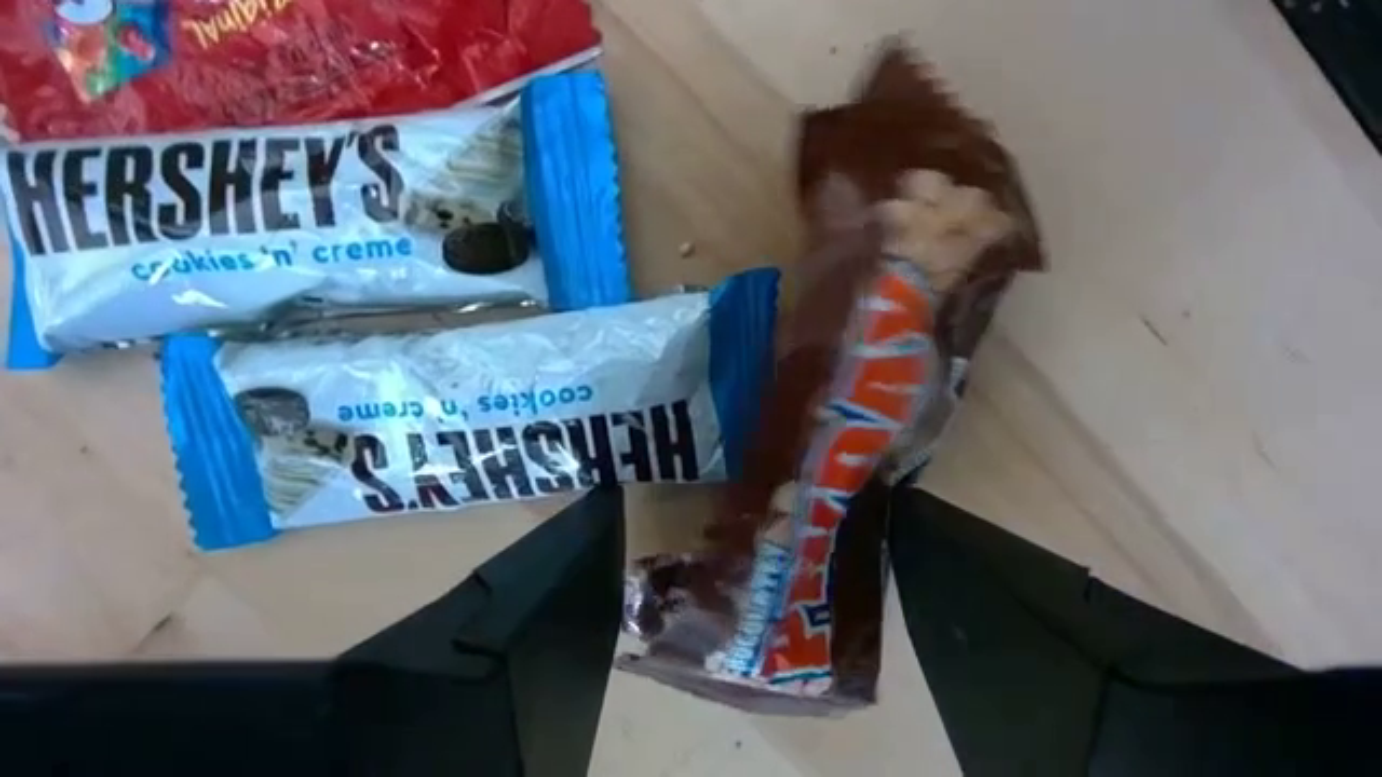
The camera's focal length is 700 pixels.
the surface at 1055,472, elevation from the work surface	0.0 cm
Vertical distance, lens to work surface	11.1 cm
